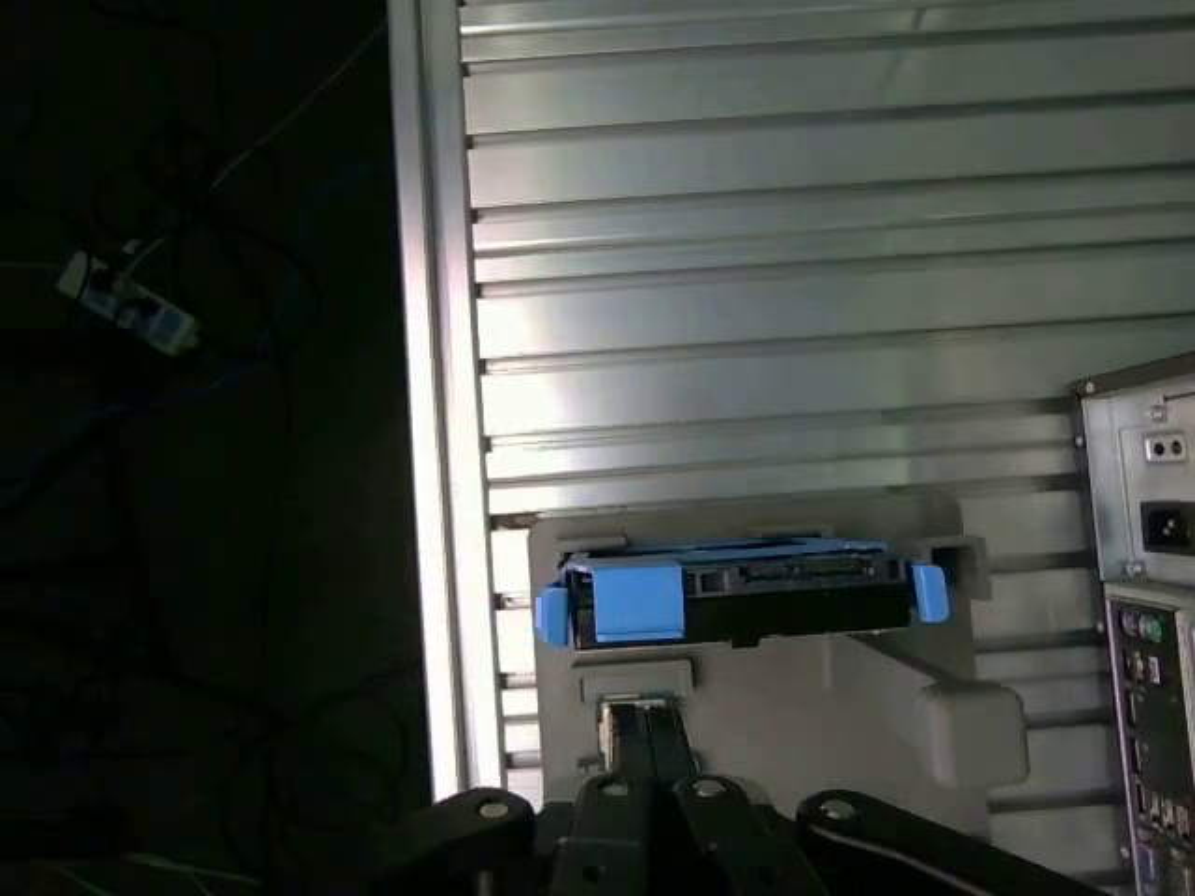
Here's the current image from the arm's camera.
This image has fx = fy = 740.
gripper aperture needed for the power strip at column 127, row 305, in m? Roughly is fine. 0.08 meters.
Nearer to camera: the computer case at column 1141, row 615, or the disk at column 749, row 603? The disk.
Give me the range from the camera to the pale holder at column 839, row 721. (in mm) 362 millimeters.
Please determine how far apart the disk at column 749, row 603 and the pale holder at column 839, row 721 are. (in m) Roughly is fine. 0.18 meters.
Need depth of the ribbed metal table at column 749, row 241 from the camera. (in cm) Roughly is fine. 38 centimeters.
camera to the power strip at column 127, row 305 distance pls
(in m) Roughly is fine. 1.16 meters.
